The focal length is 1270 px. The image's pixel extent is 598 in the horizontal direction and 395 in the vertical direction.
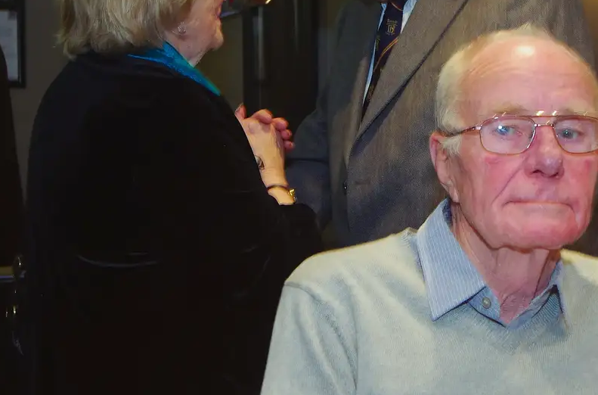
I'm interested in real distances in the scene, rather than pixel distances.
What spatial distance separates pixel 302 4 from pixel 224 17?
1.12 meters

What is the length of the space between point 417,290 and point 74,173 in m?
0.65

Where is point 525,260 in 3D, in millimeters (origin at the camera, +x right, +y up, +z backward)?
(285, -80, -1595)

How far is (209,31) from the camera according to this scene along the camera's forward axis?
2.18 metres

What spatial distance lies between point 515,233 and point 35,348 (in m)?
0.84

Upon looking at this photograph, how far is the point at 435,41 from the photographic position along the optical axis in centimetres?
221

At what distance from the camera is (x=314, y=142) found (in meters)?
2.59

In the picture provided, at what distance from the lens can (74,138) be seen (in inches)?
78.0

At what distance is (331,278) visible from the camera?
61.8 inches

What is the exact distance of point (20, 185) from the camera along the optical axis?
149 inches

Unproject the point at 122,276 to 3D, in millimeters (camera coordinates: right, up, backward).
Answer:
(-266, -119, -1966)

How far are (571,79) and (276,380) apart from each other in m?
0.52

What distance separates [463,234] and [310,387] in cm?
30

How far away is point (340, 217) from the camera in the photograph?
2.46m

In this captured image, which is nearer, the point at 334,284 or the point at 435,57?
the point at 334,284

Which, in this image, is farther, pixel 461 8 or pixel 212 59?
pixel 212 59

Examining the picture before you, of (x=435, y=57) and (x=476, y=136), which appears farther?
(x=435, y=57)

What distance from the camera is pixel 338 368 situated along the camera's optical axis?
1519 mm

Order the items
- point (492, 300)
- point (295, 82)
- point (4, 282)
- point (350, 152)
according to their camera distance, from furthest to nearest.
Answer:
1. point (295, 82)
2. point (4, 282)
3. point (350, 152)
4. point (492, 300)

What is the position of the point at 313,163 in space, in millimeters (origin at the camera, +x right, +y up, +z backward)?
(29, 68, -2593)

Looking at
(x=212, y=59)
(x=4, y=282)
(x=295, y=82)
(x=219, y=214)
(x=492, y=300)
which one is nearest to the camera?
(x=492, y=300)

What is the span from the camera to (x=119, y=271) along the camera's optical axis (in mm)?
1966

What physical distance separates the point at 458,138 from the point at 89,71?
0.70 meters
